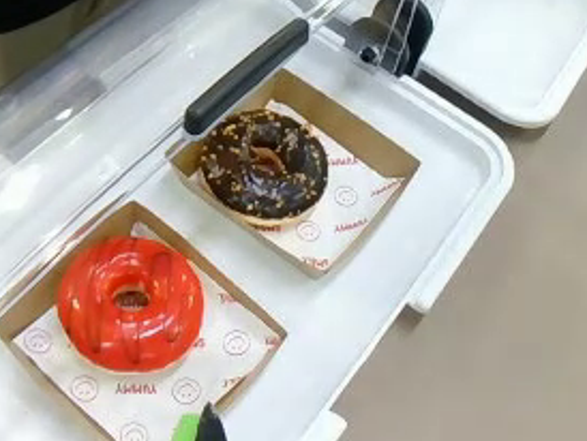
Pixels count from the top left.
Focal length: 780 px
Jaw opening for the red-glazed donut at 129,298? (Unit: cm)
Just about 9.3 cm.
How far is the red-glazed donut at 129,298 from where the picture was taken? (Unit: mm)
Roughly 498 mm from the viewpoint.
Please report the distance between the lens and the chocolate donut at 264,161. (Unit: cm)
Close to 59.1 cm.
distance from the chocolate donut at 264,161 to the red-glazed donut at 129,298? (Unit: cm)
About 15.4 cm apart.
